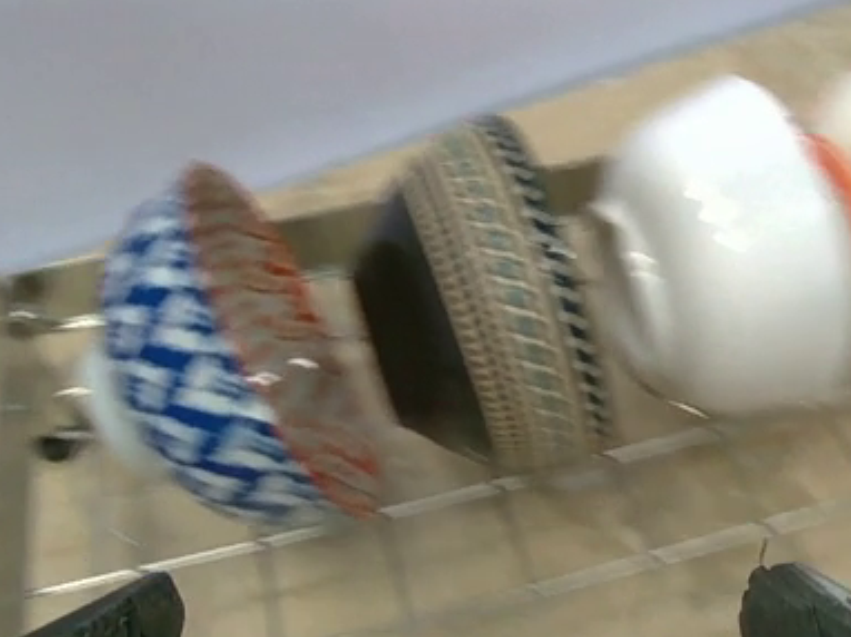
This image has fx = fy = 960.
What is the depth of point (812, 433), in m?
0.379
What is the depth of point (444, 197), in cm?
26.0
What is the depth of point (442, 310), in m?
0.258
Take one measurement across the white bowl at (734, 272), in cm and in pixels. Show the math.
Real size ≈ 9.8 cm
Edges: (651, 119), (790, 405)
Size in pixels = √((790 - 651)² + (405 - 119)²) = 318 px
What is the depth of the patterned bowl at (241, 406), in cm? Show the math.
Real size ≈ 9.8 cm
Edges: (147, 200), (299, 525)
Size in pixels = √((299 - 147)² + (525 - 200)²) = 359 px
Distance from the camera = focal length · real size / size in pixels = 960 · 9.8 / 359 = 26.2 cm
